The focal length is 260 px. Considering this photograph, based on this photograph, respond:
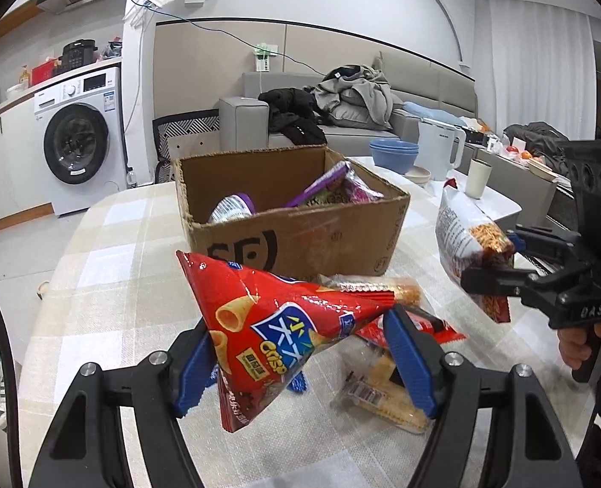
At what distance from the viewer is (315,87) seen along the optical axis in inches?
96.33

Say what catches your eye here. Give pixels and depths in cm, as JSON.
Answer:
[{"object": "noodle bag", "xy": [467, 242], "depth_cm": 18.9}, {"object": "white kettle", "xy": [442, 149], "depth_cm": 109.8}, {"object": "red crisp bag", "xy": [271, 323], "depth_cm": 9.6}, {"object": "cardboard box", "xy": [297, 238], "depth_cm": 24.2}]

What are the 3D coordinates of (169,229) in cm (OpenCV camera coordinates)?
(-24.5, -2.7, 44.6)

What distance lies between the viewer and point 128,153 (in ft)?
5.632

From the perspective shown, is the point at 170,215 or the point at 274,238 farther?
the point at 170,215

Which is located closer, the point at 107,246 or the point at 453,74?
the point at 107,246

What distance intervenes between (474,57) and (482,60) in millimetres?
185

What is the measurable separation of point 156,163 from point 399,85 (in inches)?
121.86

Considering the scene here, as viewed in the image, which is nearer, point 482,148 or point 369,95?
point 482,148

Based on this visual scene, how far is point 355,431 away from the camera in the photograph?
17.6 cm

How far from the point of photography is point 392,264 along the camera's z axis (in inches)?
15.13

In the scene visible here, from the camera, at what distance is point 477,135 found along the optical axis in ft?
4.831

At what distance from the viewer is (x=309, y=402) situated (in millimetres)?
205

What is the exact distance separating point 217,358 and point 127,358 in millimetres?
219

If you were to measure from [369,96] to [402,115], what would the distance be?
39.6 cm

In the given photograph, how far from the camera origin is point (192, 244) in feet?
0.661

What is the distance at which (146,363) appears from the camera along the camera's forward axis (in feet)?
0.230

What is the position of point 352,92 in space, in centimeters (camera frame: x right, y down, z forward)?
(52.0, -151.4, 227.0)
